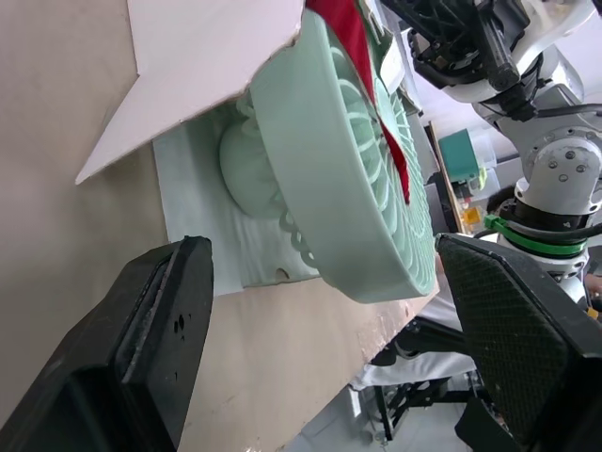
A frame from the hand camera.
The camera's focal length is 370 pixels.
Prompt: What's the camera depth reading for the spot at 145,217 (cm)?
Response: 11.0

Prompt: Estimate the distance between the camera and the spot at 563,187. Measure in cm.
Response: 28.0

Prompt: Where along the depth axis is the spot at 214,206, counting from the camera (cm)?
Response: 14.5

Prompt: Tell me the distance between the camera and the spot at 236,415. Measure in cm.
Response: 12.5

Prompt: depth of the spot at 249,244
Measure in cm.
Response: 16.0

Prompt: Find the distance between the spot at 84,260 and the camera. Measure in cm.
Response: 9.0

